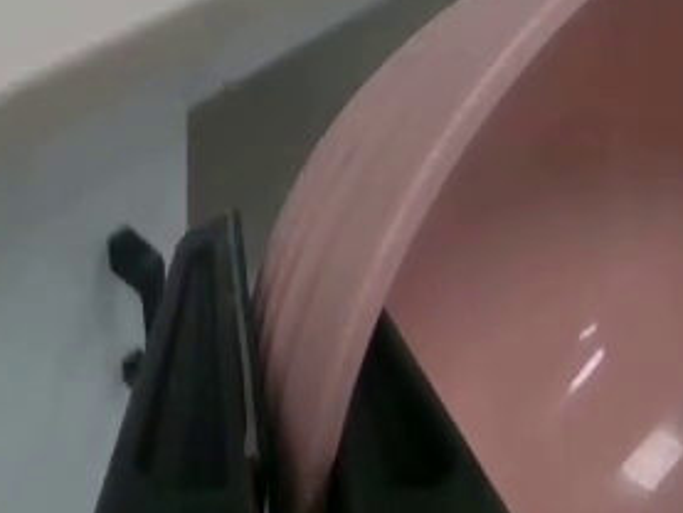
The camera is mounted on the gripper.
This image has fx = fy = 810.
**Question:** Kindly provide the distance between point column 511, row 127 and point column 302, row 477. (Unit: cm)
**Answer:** Approximately 8.6cm.

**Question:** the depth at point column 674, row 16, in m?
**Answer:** It's about 0.136m away.

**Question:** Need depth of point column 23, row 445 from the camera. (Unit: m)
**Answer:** About 0.350m.

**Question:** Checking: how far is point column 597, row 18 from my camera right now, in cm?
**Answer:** 13.4cm from the camera.

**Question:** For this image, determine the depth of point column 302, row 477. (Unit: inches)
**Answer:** Looks like 3.1in.

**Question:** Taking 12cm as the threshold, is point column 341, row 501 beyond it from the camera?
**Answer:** no

